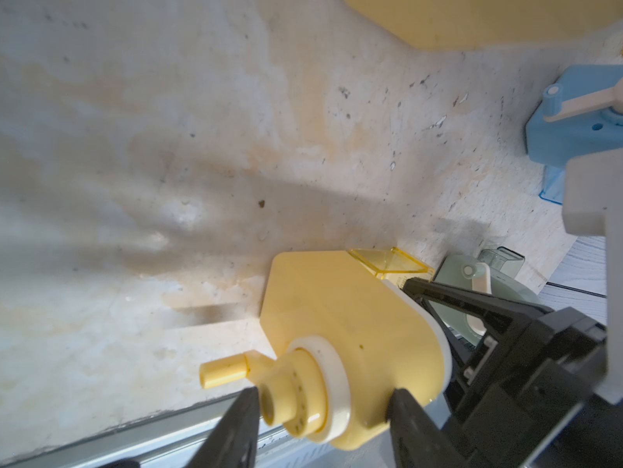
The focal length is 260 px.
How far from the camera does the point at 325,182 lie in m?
0.135

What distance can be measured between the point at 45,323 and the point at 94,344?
0.019m

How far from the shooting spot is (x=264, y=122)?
0.347 feet

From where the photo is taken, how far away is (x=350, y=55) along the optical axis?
0.113m

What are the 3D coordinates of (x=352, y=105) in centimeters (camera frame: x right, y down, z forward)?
(2.0, -5.6, 12.4)

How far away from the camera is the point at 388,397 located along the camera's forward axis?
89mm

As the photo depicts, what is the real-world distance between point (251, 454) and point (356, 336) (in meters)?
0.049

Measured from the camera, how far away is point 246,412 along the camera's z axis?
77 mm

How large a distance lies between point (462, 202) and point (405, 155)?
98 mm

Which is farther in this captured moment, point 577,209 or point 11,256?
point 577,209

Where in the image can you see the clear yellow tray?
(388, 261)

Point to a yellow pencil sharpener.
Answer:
(347, 316)

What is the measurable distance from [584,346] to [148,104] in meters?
0.198

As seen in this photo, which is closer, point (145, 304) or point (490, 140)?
point (145, 304)

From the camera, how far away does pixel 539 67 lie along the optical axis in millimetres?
197

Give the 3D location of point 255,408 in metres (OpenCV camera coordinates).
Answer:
(-0.018, 0.054, 0.084)

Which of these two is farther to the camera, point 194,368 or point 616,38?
point 616,38

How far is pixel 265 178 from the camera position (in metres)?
0.116

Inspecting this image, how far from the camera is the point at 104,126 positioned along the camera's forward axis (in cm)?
8.1
